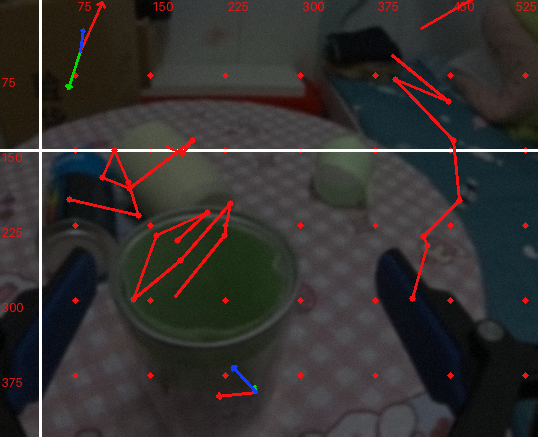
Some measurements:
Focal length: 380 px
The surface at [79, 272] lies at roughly 10 centimeters from the camera.
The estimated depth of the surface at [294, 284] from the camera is 13 centimeters.
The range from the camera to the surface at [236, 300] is 17 centimeters.
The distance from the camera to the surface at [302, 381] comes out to 23 centimeters.
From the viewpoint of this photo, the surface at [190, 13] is 150 centimeters away.
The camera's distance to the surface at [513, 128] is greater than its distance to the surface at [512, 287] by 55 centimeters.
